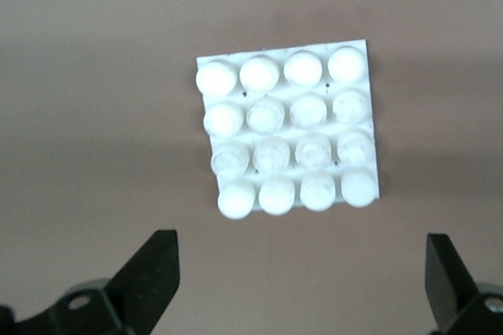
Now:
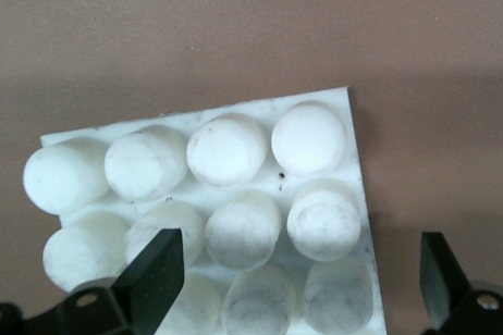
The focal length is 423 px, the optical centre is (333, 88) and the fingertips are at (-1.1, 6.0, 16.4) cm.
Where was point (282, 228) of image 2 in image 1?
[329, 111]
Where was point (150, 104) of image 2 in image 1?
[258, 43]
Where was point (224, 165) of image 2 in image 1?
[304, 75]
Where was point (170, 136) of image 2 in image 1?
[272, 60]
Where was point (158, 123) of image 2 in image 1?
[263, 53]
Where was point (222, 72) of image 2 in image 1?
[299, 28]
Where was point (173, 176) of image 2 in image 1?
[275, 81]
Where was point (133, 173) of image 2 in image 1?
[257, 77]
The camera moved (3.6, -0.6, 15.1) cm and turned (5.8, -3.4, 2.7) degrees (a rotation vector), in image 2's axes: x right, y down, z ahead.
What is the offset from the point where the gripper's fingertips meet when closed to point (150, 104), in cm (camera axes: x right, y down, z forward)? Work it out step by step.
Match in image 1: (258, 43)
Lens distortion: small
Without the rotation = (258, 43) rotated by (-5.8, 3.4, -2.7) degrees = (283, 89)
Parallax in x = 283 − 150 = 133 px
Pixels from centre = 283 − 333 = -50 px
Depth = (focal length × move right − pixels from centre × move ahead) / parallax = (423 × 3.6 − (-50) × 15.1) / 133 = (1522.8 − (-755)) / 133 = 2277.8 / 133 = 17.1 cm
Right of the camera = (x − centre x) × depth / focal length = (150 − 333) × 17.1 / 423 = -7.4 cm
Down from the camera = (y − centre y) × depth / focal length = (104 − 88) × 17.1 / 423 = 0.6 cm
Offset = (right, down, depth) − fingertips = (-7.4, 0.6, 17.1) − (-1.1, 6.0, 16.4) = (-6.3, -5.4, 0.7) cm
Between the fingers? no
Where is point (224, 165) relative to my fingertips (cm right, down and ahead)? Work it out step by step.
Match in image 1: (304, 75)
Lens distortion: small
Without the rotation = (304, 75) rotated by (-5.8, 3.4, -2.7) degrees = (330, 119)
Parallax in x = 330 − 224 = 106 px
Pixels from centre = 330 − 333 = -3 px
Depth = (focal length × move right − pixels from centre × move ahead) / parallax = (423 × 3.6 − (-3) × 15.1) / 106 = (1522.8 − (-45.3)) / 106 = 1568.1 / 106 = 14.8 cm
Right of the camera = (x − centre x) × depth / focal length = (224 − 333) × 14.8 / 423 = -3.8 cm
Down from the camera = (y − centre y) × depth / focal length = (165 − 88) × 14.8 / 423 = 2.7 cm
Offset = (right, down, depth) − fingertips = (-3.8, 2.7, 14.8) − (-1.1, 6.0, 16.4) = (-2.7, -3.3, -1.6) cm
Between the fingers? no
